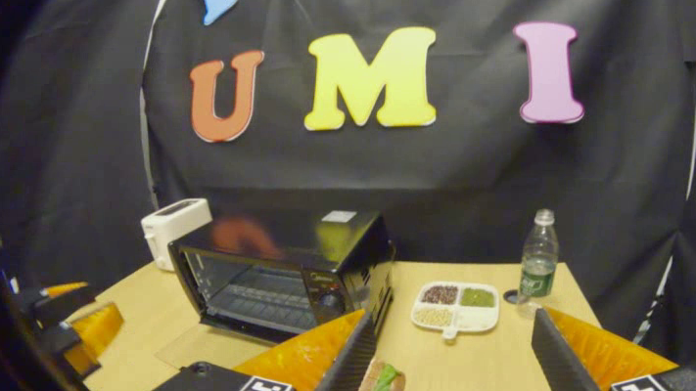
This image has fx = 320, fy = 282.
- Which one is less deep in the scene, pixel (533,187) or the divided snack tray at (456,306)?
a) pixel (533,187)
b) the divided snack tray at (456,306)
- b)
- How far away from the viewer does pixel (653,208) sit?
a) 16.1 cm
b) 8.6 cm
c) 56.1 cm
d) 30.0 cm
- c)
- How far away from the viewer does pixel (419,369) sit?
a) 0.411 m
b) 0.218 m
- a)
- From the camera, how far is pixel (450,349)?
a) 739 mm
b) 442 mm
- b)
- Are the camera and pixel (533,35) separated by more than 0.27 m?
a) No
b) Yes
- b)
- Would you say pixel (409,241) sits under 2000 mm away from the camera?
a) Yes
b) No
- a)
